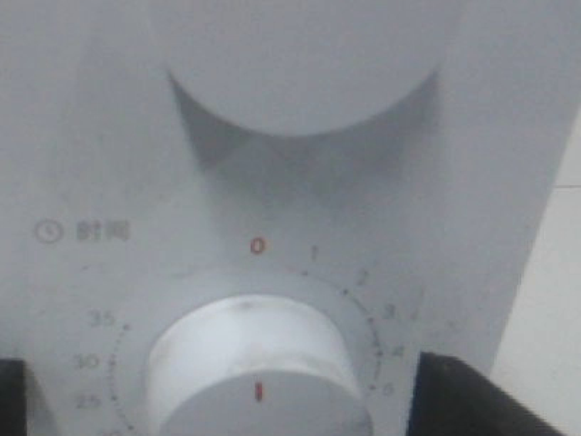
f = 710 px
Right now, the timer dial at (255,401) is 0.5in from the gripper tips.
